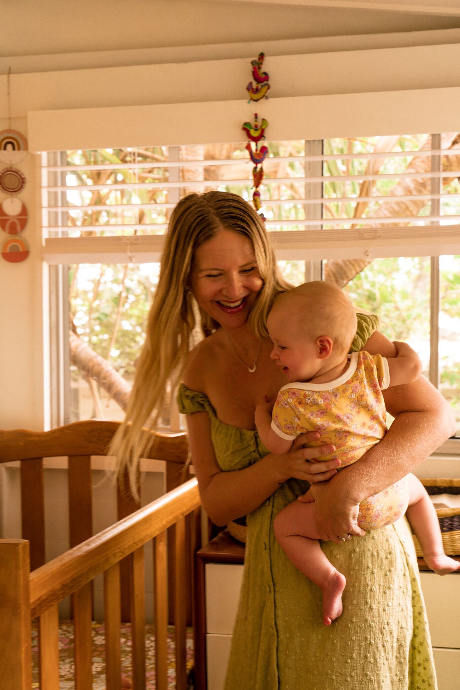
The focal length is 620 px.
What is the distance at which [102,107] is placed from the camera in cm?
245

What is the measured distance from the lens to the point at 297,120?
7.57 feet

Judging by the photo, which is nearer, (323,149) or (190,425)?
(190,425)

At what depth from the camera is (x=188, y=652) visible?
7.43 feet

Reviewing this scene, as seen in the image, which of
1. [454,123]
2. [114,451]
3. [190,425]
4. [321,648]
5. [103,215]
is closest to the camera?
[321,648]

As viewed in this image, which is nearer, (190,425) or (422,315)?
(190,425)

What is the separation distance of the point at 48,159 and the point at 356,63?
130 cm

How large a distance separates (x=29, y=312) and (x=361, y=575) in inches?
74.2

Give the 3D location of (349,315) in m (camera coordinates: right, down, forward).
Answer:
(0.22, -0.05, 1.13)

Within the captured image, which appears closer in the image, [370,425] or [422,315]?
[370,425]

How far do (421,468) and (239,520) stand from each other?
0.75 meters

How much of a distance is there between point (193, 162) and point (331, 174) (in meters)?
0.56

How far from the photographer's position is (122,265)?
8.72 feet

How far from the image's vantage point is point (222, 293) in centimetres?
127

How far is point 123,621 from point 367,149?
2.11m

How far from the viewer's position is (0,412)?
260 cm

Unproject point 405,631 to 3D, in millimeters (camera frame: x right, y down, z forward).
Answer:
(327, 533, 1157)

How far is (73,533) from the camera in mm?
2455

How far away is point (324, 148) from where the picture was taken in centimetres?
247

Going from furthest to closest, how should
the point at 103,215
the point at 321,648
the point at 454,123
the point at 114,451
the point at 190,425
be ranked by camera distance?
the point at 103,215 → the point at 454,123 → the point at 114,451 → the point at 190,425 → the point at 321,648

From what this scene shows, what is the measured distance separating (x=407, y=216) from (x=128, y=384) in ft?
4.39

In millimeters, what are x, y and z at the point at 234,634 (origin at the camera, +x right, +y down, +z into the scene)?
(9, 603, 1294)

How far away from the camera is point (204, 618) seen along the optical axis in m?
1.89
